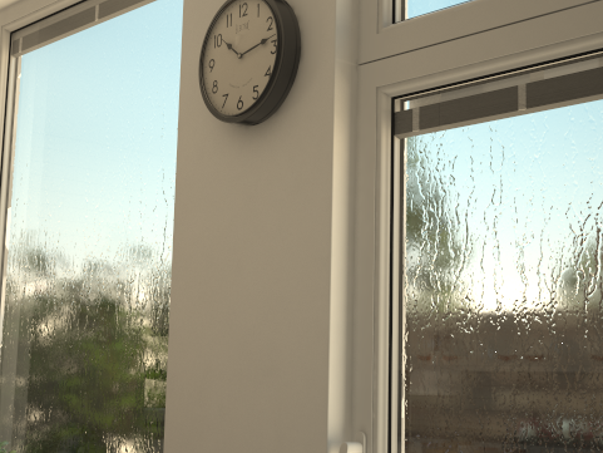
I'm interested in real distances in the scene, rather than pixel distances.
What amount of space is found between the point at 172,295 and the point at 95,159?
0.94 m

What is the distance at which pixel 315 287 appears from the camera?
2771mm

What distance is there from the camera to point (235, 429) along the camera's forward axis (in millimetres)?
2943

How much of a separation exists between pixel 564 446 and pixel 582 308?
0.95 ft

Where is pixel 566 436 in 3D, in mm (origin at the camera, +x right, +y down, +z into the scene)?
(550, 435, 2327)

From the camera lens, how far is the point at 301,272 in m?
2.82

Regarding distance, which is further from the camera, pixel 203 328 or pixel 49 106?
pixel 49 106

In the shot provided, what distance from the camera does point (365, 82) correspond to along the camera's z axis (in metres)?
2.84

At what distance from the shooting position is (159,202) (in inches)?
143

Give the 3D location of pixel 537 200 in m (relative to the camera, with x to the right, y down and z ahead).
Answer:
(0.52, -0.06, 2.44)

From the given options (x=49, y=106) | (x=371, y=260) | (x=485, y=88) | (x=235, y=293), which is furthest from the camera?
(x=49, y=106)

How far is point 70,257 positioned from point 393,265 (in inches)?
65.1

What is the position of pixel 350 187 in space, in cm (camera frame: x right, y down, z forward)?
(12, -10, 281)

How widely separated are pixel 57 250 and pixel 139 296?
59cm

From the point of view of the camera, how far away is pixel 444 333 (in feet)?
8.53

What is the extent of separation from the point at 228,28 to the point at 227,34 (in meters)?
0.02

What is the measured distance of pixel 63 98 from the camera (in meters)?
4.19

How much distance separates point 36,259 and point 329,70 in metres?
1.82

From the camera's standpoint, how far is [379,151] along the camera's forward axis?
2780 millimetres

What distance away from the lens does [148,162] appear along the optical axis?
3709 mm

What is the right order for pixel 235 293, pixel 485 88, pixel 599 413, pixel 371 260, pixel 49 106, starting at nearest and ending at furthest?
pixel 599 413, pixel 485 88, pixel 371 260, pixel 235 293, pixel 49 106

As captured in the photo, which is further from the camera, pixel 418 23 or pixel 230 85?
pixel 230 85

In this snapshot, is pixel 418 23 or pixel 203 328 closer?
pixel 418 23
